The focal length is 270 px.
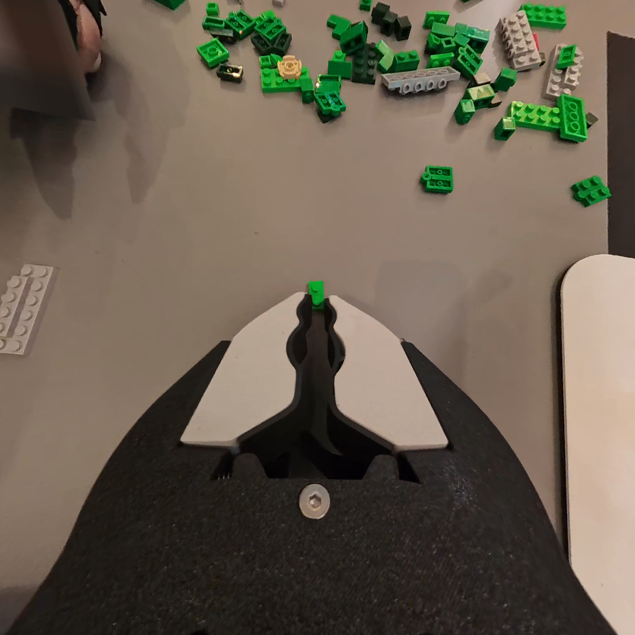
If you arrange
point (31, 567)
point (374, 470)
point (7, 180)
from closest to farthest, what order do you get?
point (374, 470), point (31, 567), point (7, 180)

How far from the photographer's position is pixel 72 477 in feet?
0.41

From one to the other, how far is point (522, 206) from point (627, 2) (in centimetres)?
21.2

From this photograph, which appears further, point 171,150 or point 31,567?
point 171,150

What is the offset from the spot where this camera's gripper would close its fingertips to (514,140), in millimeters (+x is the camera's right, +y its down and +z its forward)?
(130, -107, 32)

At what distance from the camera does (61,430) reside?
0.429ft

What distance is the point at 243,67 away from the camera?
0.18m

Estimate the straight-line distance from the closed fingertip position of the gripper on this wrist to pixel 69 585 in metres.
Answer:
0.12

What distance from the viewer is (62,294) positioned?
146mm

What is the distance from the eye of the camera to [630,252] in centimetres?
15.9

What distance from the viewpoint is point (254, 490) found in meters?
0.05

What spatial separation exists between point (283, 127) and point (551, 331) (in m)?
0.20

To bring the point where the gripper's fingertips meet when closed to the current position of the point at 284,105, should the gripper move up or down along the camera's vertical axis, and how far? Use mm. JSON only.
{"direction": "up", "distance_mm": 131}

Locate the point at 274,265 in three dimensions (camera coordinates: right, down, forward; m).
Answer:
(-0.025, -0.030, 0.153)

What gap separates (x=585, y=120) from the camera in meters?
0.17

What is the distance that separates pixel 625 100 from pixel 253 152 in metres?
0.26

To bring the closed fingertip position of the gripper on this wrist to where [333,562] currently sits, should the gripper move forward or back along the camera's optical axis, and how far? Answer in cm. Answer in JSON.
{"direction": "back", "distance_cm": 10.1}

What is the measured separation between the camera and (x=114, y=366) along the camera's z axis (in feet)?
0.45

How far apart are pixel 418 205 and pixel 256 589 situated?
0.18 metres

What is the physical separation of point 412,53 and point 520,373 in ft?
0.69

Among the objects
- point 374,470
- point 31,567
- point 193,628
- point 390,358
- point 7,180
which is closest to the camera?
point 193,628

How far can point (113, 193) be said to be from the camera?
0.16m

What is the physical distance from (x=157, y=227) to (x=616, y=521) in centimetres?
27.7

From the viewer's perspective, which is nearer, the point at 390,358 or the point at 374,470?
the point at 374,470

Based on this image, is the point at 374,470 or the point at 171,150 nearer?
the point at 374,470

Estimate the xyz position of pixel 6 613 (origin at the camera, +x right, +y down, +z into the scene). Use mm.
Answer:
(-133, 127, 114)

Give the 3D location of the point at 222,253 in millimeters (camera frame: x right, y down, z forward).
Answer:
(-55, -37, 154)
